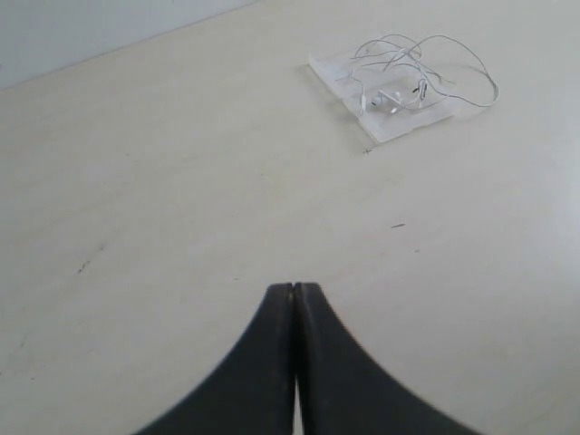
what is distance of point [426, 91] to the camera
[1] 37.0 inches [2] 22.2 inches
2
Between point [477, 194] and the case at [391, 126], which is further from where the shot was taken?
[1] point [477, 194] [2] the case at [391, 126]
2
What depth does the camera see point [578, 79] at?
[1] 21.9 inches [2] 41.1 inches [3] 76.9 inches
1
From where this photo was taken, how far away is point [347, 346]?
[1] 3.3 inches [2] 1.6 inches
1
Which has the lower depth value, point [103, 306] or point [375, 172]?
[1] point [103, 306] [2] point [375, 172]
1
